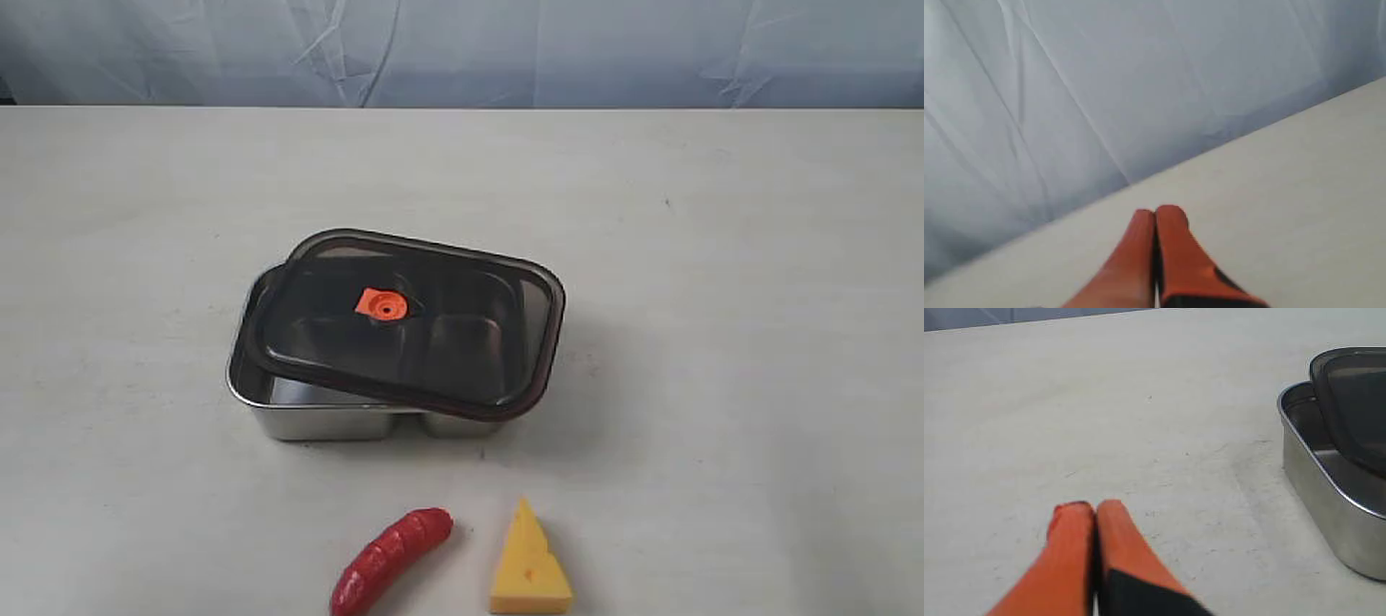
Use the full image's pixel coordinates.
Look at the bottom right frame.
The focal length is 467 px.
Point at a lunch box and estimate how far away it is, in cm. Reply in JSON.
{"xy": [1334, 491], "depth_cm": 27.2}
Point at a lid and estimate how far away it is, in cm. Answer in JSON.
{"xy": [1363, 402], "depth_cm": 31.9}
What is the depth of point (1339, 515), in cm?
27.7
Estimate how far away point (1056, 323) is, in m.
0.652
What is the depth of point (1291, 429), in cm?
32.1
